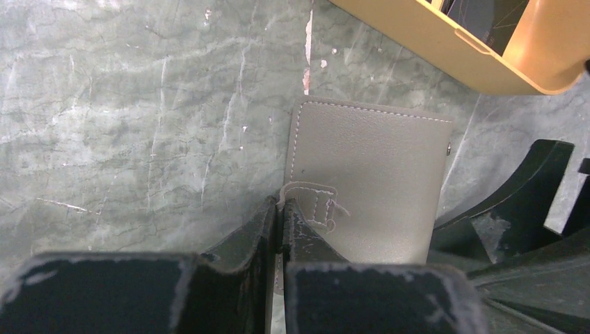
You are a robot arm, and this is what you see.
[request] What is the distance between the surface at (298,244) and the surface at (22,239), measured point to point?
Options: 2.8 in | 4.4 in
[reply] 4.4 in
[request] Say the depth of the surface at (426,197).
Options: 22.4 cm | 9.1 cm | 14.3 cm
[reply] 14.3 cm
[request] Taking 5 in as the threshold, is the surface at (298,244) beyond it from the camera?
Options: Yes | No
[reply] No
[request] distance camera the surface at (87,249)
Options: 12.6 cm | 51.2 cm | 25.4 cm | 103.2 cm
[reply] 12.6 cm
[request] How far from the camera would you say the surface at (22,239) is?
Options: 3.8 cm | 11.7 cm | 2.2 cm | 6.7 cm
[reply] 11.7 cm
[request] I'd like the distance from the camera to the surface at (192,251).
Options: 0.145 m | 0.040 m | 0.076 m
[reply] 0.145 m
